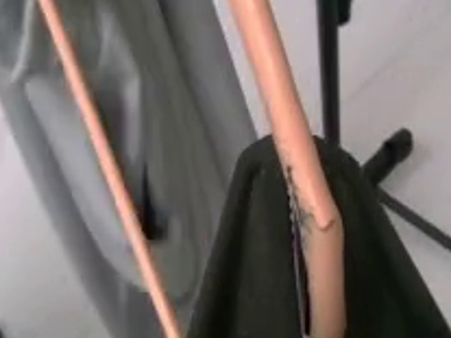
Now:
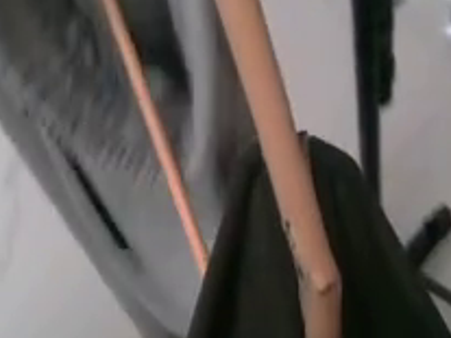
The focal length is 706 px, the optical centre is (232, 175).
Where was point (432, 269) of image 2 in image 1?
[389, 185]
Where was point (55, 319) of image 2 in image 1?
[37, 218]
